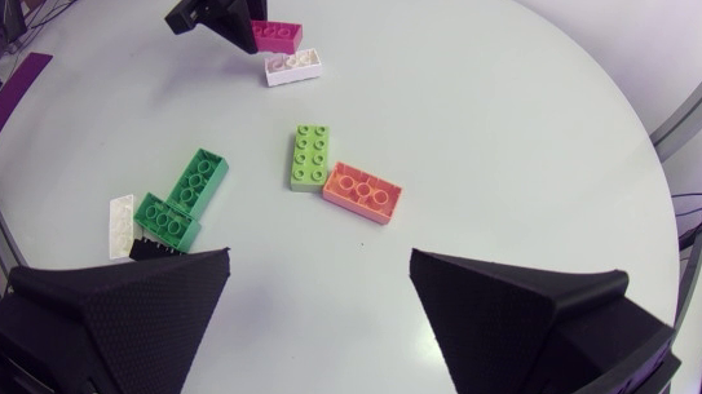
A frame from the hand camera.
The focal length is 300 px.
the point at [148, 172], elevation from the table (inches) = 0.0
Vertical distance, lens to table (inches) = 9.9
